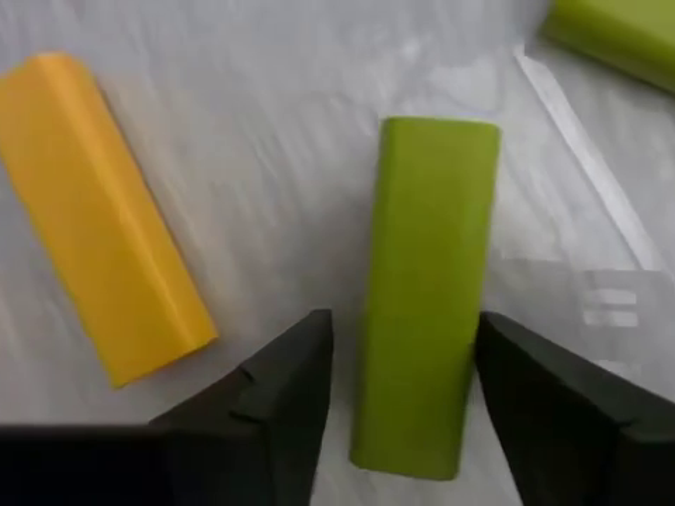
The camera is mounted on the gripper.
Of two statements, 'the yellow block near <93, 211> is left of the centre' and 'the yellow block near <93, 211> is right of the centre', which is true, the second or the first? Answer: The first.
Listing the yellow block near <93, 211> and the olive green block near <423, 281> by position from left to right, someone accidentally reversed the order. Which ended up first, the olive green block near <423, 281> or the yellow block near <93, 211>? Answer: The olive green block.
